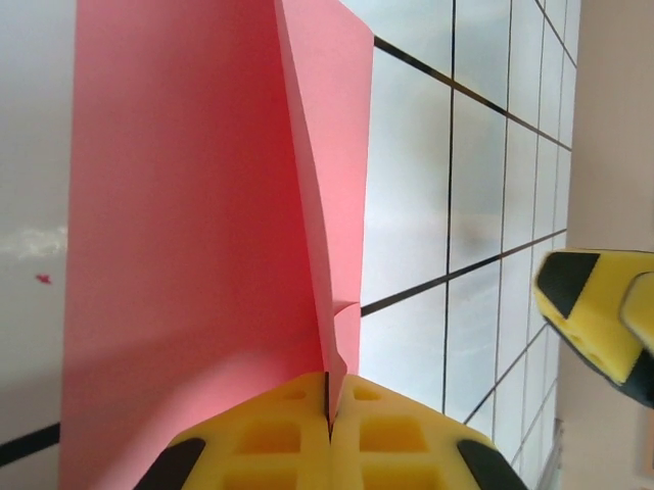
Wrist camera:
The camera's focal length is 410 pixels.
range to the spot at pixel 264,250: 11.1 cm
depth at the spot at pixel 450,427: 6.7 cm
direct distance the spot at pixel 225,169–the spot at pixel 128,337: 4.4 cm
the spot at pixel 128,337 depth estimate: 8.2 cm
camera range to the spot at pixel 225,169: 9.9 cm
the spot at pixel 185,115 z-depth: 8.9 cm
